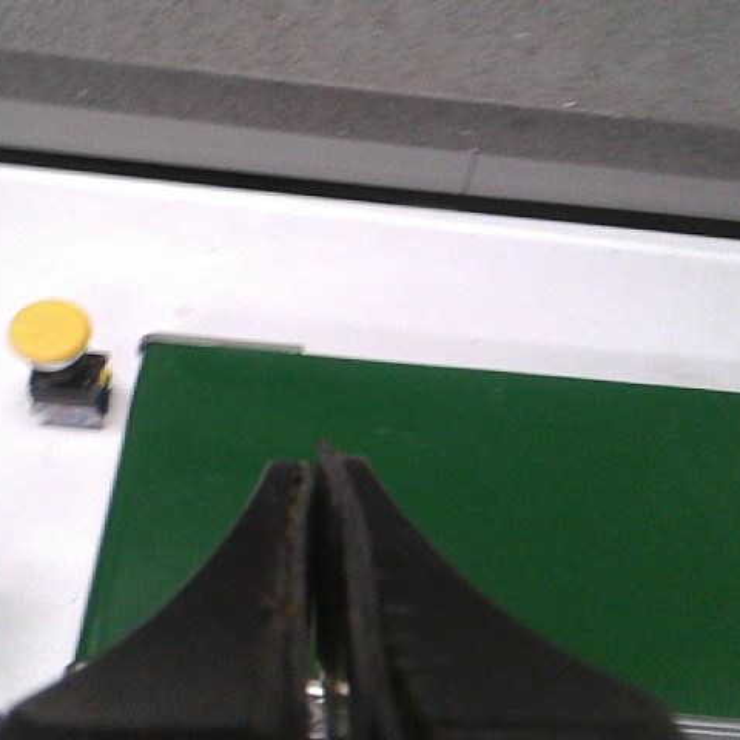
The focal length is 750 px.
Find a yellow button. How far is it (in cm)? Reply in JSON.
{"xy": [51, 330], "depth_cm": 36.2}
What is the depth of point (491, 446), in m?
0.34
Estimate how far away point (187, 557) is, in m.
0.31
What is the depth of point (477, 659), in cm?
6.5
